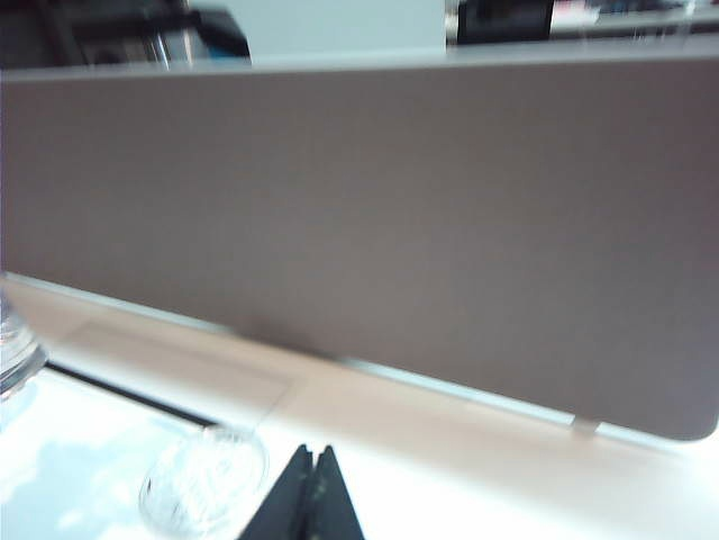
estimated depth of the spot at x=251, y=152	20.1 inches
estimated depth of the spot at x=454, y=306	19.5 inches
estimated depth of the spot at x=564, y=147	14.7 inches
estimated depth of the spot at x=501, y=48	102.0 inches
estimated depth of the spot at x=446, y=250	18.3 inches
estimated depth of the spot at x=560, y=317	17.7 inches
